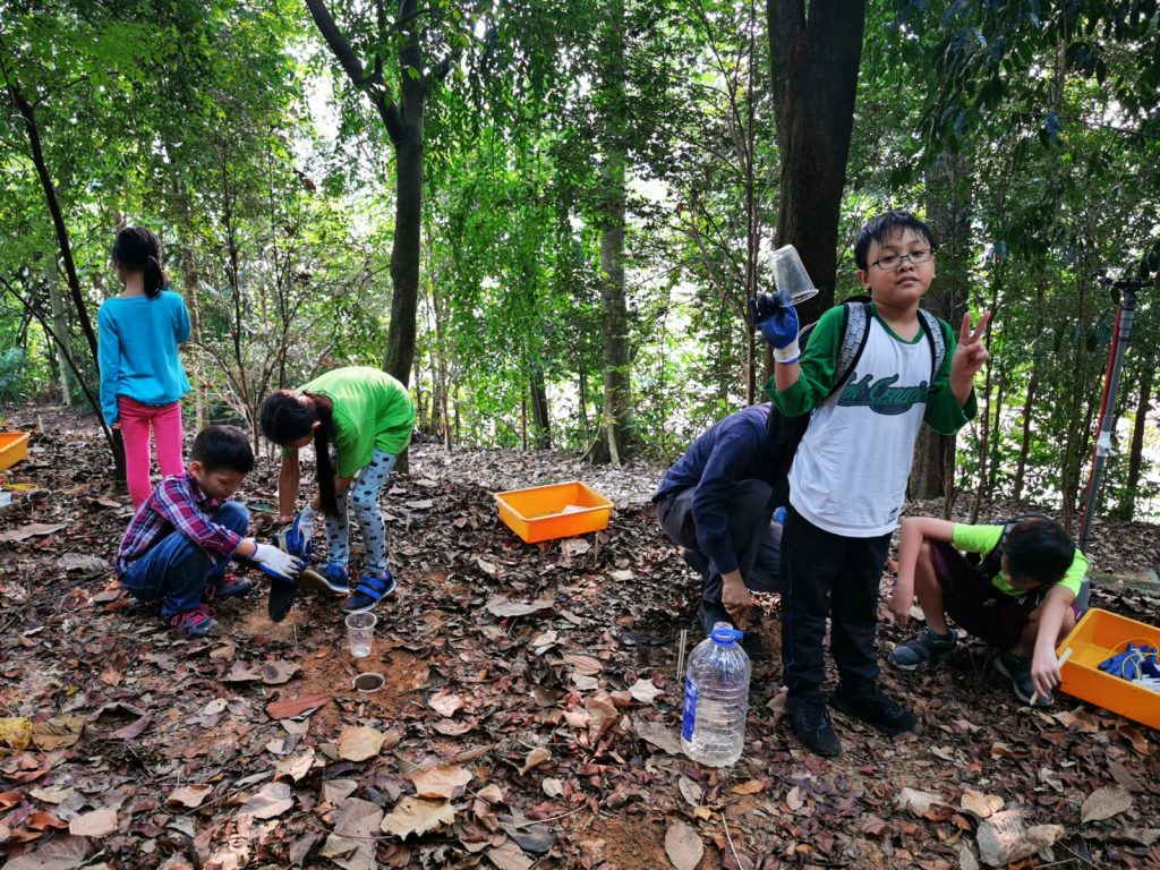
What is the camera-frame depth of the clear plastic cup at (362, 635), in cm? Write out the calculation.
Edge pixels: (360, 611), (360, 658)
Real span across the view ≈ 19.9 cm
Apparent span = 658 − 611 = 47 px
Focal length ≈ 650 px
Depth = focal length × real span ÷ apparent span = 650 × 19.9 ÷ 47 = 275.2 cm
